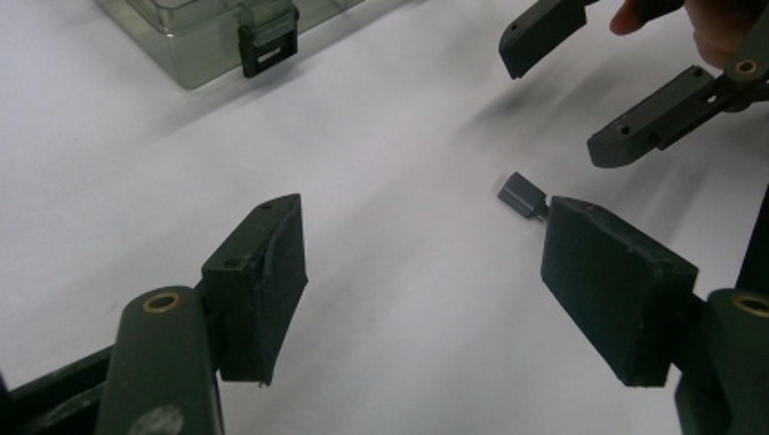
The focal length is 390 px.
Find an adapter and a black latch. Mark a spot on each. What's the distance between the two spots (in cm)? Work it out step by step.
Adapter: at (525, 193), depth ~ 17.7 cm
Black latch: at (265, 40), depth ~ 15.8 cm
Offset in the image plane ~ 12.7 cm
Depth offset = 17.7 - 15.8 = 1.9 cm
Total distance = sqrt(offset in the image plane**2 + depth offset**2) = sqrt(12.7**2 + 1.9**2) = 12.8 cm
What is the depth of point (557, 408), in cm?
14.7
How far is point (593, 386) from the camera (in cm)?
15.4
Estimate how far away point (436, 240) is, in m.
0.163
